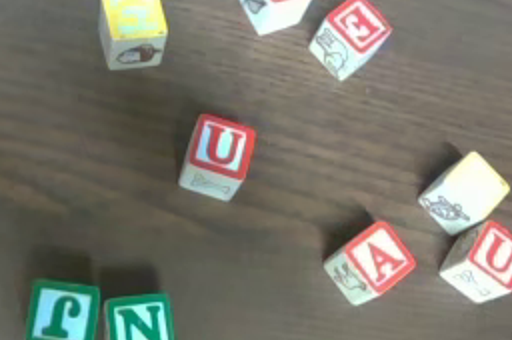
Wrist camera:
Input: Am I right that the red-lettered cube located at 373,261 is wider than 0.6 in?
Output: Yep.
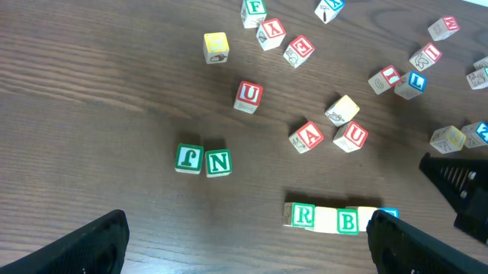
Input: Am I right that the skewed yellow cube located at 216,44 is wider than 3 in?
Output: Nope.
